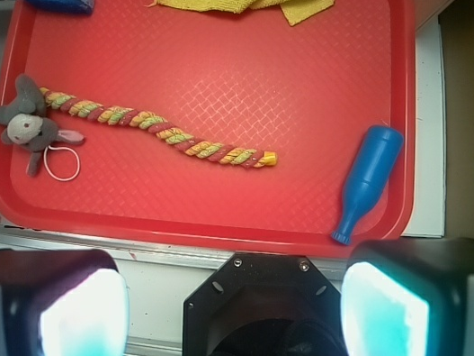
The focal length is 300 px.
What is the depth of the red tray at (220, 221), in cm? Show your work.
Real span: about 41.7 cm
Edges: (0, 76), (413, 110)
Span in the image = sqrt((413 - 0)^2 + (110 - 76)^2) = 414 px
Depth = focal length * real span / span in the image = 300 * 41.7 / 414 = 30.2 cm
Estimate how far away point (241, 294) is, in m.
0.249
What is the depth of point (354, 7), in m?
0.297
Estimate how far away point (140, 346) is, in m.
0.282
